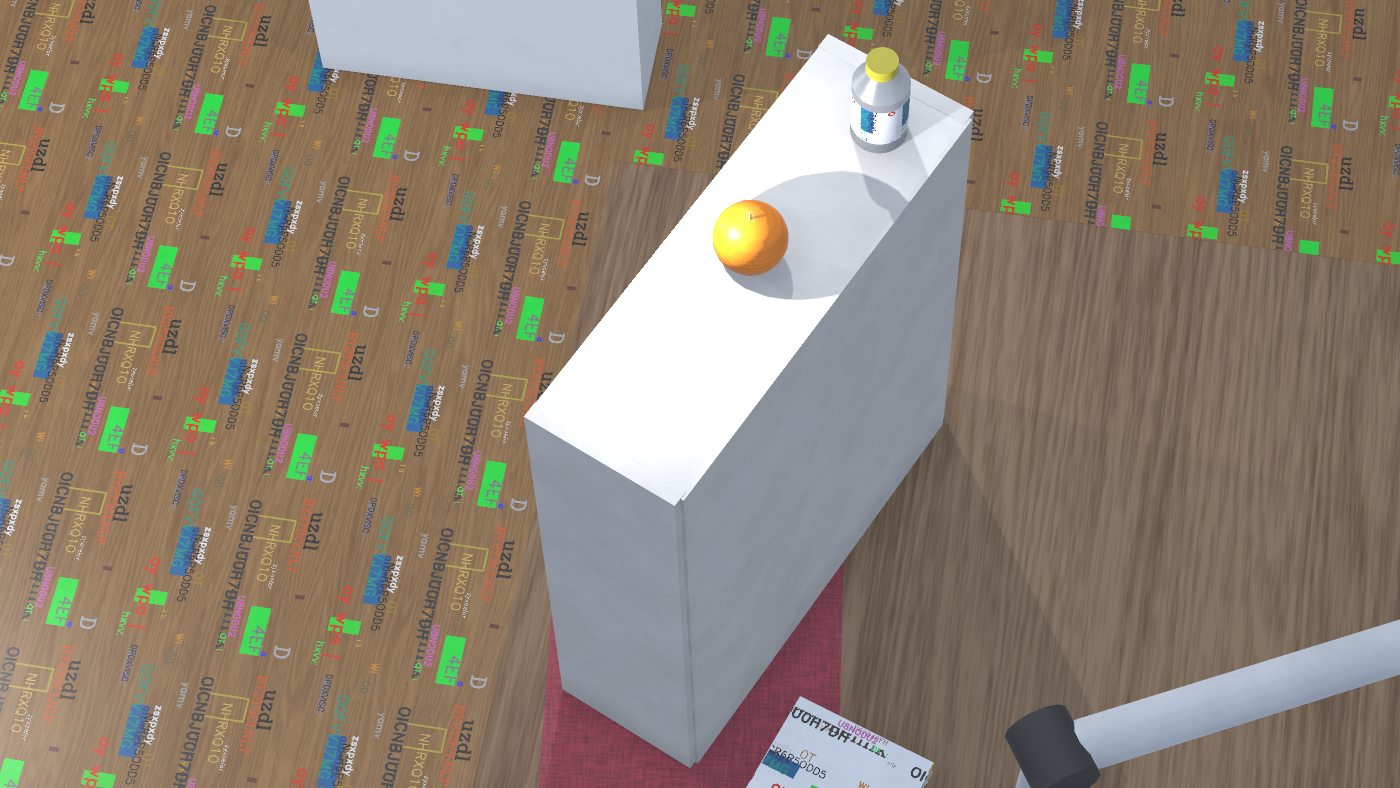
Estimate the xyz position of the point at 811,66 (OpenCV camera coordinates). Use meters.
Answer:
(0.106, -0.311, 2.991)

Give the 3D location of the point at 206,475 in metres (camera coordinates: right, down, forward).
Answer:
(-0.683, 0.113, 4.359)

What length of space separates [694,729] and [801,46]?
1.726m

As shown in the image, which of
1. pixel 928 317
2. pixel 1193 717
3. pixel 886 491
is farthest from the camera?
pixel 886 491

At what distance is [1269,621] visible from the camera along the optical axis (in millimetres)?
3351

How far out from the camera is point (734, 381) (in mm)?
2824

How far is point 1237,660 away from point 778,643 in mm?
486

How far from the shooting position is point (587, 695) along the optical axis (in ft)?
10.813

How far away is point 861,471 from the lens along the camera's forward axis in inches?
128.54

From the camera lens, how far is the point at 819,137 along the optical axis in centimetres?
295.1

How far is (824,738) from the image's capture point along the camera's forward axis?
326.8 centimetres

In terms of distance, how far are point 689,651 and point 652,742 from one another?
0.273m

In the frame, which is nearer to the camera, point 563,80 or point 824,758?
point 824,758

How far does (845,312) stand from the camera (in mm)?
2912

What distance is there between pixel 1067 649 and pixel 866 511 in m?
0.259

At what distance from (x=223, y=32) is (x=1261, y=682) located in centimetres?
243.1

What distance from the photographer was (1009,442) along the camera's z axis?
3463mm

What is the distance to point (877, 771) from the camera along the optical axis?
3.249 metres

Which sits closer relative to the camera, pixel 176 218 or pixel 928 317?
pixel 928 317

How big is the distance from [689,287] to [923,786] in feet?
2.236

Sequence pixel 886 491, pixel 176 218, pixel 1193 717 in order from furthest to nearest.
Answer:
pixel 176 218
pixel 886 491
pixel 1193 717

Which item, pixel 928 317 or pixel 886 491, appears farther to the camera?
pixel 886 491

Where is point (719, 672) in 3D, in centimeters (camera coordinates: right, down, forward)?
(2.0, 28.1, 317.3)
